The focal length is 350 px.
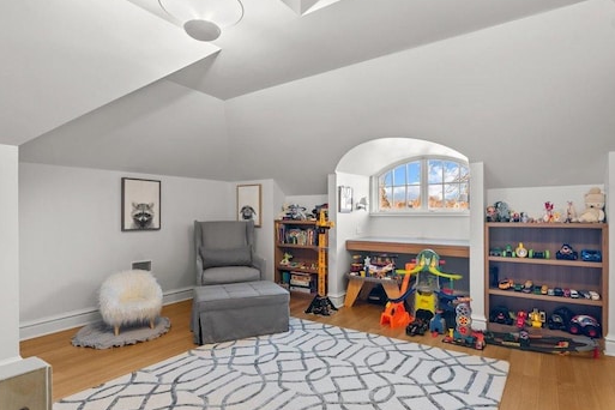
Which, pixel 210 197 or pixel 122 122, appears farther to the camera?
pixel 210 197

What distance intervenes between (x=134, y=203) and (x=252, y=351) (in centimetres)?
243

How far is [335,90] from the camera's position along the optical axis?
130 inches

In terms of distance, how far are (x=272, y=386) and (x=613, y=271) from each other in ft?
9.46

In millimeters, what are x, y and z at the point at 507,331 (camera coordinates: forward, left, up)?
(3285, -1929, -1217)

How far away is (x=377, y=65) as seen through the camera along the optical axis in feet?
9.49

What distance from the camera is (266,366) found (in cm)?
267

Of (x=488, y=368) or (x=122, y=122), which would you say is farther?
(x=122, y=122)

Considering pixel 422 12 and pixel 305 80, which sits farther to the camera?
pixel 305 80

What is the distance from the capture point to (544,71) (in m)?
2.49

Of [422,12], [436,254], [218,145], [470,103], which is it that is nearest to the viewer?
[422,12]

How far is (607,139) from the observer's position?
108 inches

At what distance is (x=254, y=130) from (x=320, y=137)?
84 centimetres

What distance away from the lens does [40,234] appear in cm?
355

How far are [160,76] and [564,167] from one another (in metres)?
3.57

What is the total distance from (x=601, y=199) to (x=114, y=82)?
408 cm

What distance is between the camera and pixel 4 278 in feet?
8.70

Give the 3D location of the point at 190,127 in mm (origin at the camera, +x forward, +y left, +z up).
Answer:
(4112, 1347, 890)

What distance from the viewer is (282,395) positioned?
2249 mm

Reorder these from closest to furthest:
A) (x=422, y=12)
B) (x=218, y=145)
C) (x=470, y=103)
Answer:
1. (x=422, y=12)
2. (x=470, y=103)
3. (x=218, y=145)

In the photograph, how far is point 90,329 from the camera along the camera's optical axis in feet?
11.7

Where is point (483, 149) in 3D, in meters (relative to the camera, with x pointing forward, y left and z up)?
(3.28, -1.68, 0.53)

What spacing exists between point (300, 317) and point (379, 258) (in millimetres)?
1286
